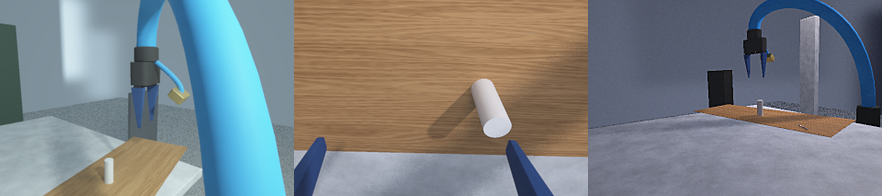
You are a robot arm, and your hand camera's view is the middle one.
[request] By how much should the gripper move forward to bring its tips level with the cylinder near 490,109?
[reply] ~10.7 centimetres
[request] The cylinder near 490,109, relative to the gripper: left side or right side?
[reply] Right
